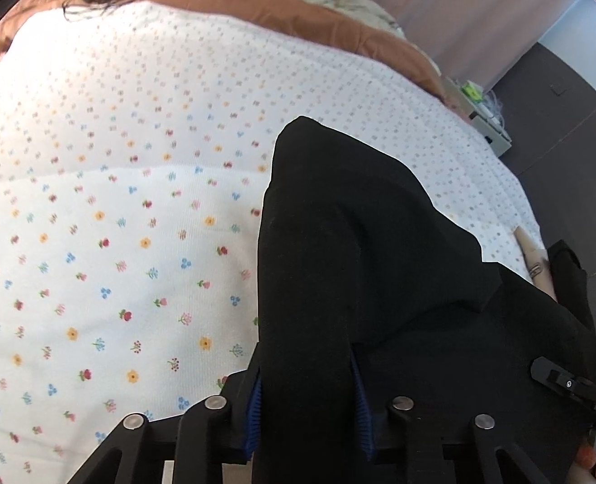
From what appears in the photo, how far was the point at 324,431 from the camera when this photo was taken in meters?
0.081

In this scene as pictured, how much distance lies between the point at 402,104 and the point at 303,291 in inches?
20.15

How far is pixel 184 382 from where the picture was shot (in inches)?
5.31

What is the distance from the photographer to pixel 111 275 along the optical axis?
14.9cm

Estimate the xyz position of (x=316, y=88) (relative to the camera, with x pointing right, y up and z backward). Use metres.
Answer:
(0.026, 0.233, -0.371)

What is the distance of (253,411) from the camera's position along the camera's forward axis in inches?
2.91

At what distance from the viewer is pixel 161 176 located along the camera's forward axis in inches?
8.05

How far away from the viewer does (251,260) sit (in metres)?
0.196

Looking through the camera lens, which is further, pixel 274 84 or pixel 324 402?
pixel 274 84

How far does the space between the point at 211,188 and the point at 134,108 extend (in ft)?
0.496

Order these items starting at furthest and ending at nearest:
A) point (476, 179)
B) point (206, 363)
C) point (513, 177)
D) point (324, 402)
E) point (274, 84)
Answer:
point (513, 177) → point (476, 179) → point (274, 84) → point (206, 363) → point (324, 402)

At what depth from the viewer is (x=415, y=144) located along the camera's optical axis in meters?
0.394

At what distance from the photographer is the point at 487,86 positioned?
124.2 cm

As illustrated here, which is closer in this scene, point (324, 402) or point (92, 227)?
point (324, 402)

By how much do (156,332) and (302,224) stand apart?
0.110 metres

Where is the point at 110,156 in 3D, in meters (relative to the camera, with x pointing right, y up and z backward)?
(-0.165, 0.081, -0.198)

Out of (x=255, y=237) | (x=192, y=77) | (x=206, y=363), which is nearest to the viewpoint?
(x=206, y=363)

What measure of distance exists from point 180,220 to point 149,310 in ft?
0.231

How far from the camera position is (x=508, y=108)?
1.225 metres

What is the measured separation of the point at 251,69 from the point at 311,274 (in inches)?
14.26

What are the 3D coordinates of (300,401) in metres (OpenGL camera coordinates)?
(0.001, -0.055, -0.085)

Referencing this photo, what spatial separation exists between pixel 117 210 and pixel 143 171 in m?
0.044
